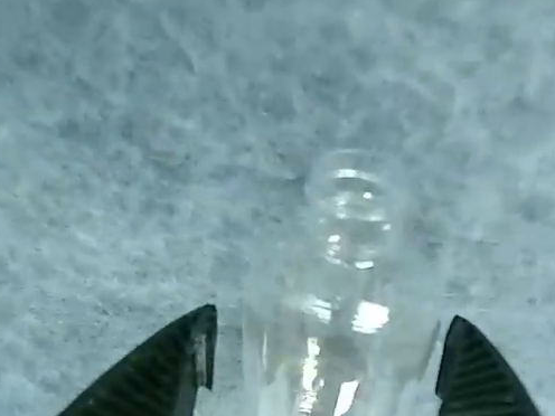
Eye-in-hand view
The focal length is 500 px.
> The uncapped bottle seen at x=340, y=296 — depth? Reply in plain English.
The uncapped bottle seen at x=340, y=296 has a depth from the camera of 12.6 centimetres.
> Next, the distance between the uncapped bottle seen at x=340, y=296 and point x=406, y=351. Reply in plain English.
The actual distance between the uncapped bottle seen at x=340, y=296 and point x=406, y=351 is close to 2.5 centimetres.
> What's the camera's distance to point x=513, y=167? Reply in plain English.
Point x=513, y=167 sits 10.8 centimetres from the camera.
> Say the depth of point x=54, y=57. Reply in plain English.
From where the picture was taken, point x=54, y=57 is about 10.8 centimetres away.
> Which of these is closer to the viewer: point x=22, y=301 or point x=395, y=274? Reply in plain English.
Depth-wise, of point x=22, y=301 and point x=395, y=274, the nearer is point x=395, y=274.
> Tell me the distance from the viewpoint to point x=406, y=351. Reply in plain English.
The camera depth at point x=406, y=351 is 13.3 centimetres.
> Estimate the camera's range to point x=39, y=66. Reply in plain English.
Point x=39, y=66 appears at a camera distance of 11.0 centimetres.
